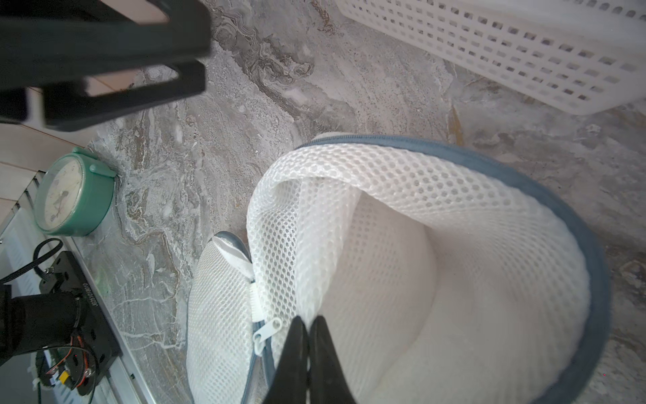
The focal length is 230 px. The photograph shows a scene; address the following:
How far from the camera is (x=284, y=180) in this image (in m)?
0.131

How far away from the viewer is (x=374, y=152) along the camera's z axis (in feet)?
0.342

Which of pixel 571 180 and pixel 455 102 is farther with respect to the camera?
pixel 455 102

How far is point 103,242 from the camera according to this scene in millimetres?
351

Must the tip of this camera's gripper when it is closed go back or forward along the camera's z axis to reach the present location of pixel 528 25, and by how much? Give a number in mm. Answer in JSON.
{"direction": "forward", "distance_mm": 57}

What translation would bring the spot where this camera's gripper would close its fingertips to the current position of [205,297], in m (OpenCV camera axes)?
(-0.096, 0.033, 0.112)

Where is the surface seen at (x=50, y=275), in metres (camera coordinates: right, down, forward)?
(-0.402, 0.110, 0.350)

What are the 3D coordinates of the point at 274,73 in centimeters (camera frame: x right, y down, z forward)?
(-5.0, -16.3, 31.6)

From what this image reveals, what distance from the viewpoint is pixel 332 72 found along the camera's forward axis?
0.937 feet

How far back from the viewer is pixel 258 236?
0.504ft

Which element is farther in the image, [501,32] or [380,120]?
[380,120]

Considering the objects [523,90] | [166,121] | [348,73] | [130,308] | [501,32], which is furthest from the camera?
[166,121]

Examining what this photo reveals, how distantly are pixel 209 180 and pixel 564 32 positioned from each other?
351 millimetres

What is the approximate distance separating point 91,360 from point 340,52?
1.616ft

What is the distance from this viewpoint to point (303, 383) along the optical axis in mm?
62

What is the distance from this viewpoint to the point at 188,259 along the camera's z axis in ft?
0.963

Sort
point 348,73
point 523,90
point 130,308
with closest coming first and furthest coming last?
point 523,90, point 348,73, point 130,308

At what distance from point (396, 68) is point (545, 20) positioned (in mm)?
144

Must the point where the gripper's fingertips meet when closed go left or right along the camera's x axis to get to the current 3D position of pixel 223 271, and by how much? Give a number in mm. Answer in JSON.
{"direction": "left", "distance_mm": 77}

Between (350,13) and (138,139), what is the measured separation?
372mm

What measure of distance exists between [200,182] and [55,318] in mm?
237

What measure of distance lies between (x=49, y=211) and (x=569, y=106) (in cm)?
65.4

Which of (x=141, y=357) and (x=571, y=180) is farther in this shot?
(x=141, y=357)

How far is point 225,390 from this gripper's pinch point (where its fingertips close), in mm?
152

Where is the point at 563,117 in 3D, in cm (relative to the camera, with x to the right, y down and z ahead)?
(22.4, -6.7, 19.9)

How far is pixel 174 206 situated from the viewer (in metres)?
0.321

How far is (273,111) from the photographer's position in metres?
0.302
